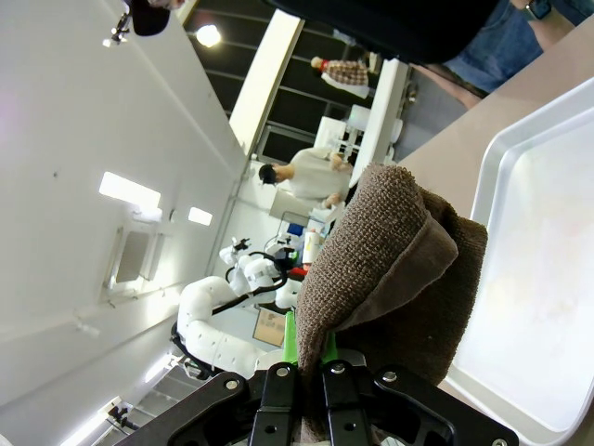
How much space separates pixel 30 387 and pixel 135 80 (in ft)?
8.010

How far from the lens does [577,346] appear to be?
8.32 inches

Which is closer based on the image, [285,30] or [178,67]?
[178,67]

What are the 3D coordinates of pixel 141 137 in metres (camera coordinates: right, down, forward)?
(-1.331, -0.793, 2.622)

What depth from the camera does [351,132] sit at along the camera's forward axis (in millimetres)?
4968

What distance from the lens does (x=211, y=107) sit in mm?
3883

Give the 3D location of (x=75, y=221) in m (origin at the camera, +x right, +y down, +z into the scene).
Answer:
(-1.582, -0.060, 2.066)

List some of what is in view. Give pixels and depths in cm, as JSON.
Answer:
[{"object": "brown terry cloth", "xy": [389, 279], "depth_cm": 11.3}]

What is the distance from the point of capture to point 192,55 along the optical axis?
2.964 m

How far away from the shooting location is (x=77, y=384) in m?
2.348

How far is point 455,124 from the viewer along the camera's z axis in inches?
26.87

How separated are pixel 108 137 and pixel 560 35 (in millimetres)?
2596

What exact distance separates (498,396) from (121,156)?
2.789 m

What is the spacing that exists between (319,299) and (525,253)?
0.347m

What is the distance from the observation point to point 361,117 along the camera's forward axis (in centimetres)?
468.8

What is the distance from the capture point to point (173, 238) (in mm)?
3946

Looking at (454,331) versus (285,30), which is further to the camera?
(285,30)

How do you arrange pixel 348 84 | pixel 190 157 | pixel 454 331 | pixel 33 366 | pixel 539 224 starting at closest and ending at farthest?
pixel 454 331
pixel 539 224
pixel 33 366
pixel 190 157
pixel 348 84
